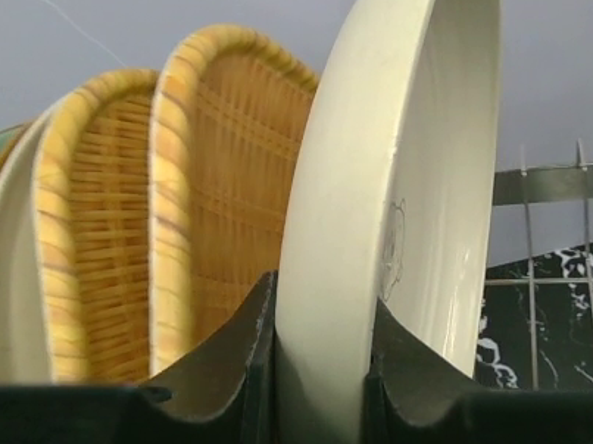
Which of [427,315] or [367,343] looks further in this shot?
[427,315]

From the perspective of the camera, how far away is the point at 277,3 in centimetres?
46.2

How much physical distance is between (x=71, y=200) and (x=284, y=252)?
0.112 metres

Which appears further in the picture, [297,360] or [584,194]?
[584,194]

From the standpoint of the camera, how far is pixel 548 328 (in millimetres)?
635

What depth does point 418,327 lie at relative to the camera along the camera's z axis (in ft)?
0.767

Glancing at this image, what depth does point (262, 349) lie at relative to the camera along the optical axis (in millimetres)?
94

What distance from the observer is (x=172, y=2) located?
45.9 centimetres

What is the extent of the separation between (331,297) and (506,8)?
455 millimetres

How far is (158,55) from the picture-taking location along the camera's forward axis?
491mm

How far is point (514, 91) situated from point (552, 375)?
30.3 centimetres

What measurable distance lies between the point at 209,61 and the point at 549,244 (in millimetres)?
612

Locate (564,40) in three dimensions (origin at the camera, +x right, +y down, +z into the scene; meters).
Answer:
(0.237, -0.161, 0.492)

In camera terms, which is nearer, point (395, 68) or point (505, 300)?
point (395, 68)

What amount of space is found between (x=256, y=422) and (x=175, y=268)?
9.2 cm

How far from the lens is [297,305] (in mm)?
97

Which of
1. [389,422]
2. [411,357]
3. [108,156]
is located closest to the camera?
[389,422]

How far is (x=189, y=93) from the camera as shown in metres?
0.182

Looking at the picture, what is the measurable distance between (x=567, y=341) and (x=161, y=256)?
0.576m

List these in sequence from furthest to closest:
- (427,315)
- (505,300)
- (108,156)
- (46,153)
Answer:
(505,300) > (427,315) > (108,156) > (46,153)

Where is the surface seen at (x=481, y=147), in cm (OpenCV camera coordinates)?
(7.9, -3.2, 24.0)

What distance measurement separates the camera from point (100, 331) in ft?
0.616

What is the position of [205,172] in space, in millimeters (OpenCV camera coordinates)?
(-30, -16, 194)
